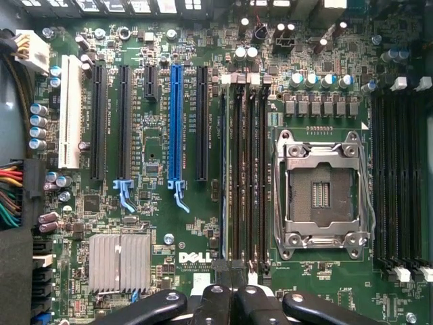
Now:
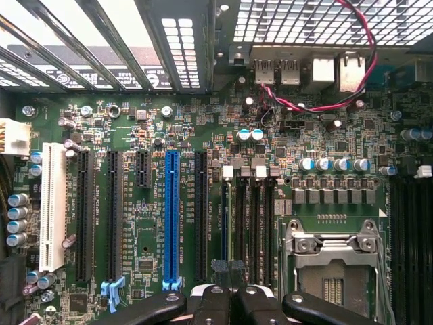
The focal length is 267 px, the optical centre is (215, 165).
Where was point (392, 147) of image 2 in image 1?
[373, 68]
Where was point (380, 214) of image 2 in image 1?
[363, 127]
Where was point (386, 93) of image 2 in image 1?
[368, 20]
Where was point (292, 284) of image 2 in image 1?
[284, 186]
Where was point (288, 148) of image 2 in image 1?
[280, 67]
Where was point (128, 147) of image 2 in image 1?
[137, 66]
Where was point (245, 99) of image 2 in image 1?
[241, 20]
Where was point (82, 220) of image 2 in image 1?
[96, 125]
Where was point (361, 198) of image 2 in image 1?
[345, 110]
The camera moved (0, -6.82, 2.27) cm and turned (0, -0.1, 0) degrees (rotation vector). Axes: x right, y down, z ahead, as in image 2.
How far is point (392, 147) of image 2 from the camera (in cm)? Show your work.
In image 1: (373, 68)
Lens distortion: small
Without the rotation = (373, 68) rotated by (0, 0.1, 0) degrees = (374, 68)
Shift in y = 68 - 147 = -79 px
Pixels from centre = 68 - 165 = -97 px
Depth = (focal length · move down - pixels from centre · move ahead) / shift = (267 · (-6.82) - (-97) · 2.27) / (-79) = (-1820.94 - (-220.19)) / (-79) = -1600.75 / (-79) = 20.3 cm
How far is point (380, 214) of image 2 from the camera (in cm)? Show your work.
In image 1: (363, 127)
Lens distortion: small
Without the rotation = (363, 127) rotated by (0, 0.1, 0) degrees = (364, 127)
Shift in y = 127 - 214 = -87 px
Pixels from centre = 127 - 165 = -38 px
Depth = (focal length · move down - pixels from centre · move ahead) / shift = (267 · (-6.82) - (-38) · 2.27) / (-87) = (-1820.94 - (-86.26)) / (-87) = -1734.68 / (-87) = 19.9 cm
